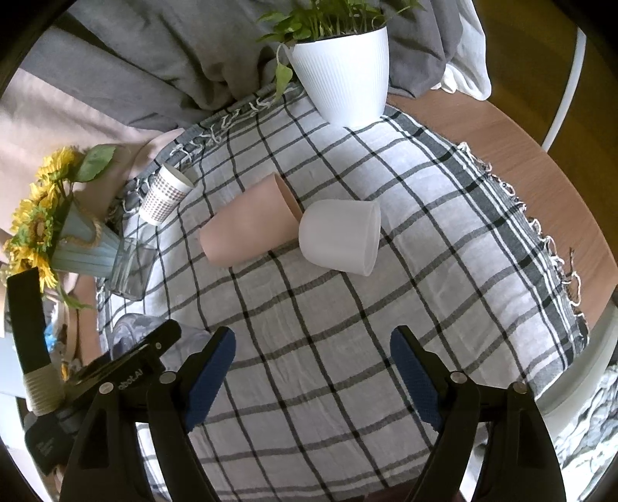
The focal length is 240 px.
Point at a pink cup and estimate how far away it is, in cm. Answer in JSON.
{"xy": [260, 220], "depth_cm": 22.4}
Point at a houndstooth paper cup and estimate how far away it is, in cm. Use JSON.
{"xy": [170, 187], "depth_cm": 31.8}
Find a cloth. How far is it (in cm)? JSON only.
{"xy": [312, 417], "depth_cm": 20.3}
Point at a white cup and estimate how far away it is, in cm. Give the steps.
Position in the image: (338, 232)
Opposite edges: (335, 269), (342, 200)
Apparent size = √((342 − 335)² + (269 − 200)²) = 69 px
Real size ≈ 6.2 cm
Depth = focal length × real size ÷ apparent size = 240 × 6.2 ÷ 69 = 21.6 cm
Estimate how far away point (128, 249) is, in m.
0.322
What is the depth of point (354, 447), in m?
0.180
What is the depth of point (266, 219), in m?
0.222
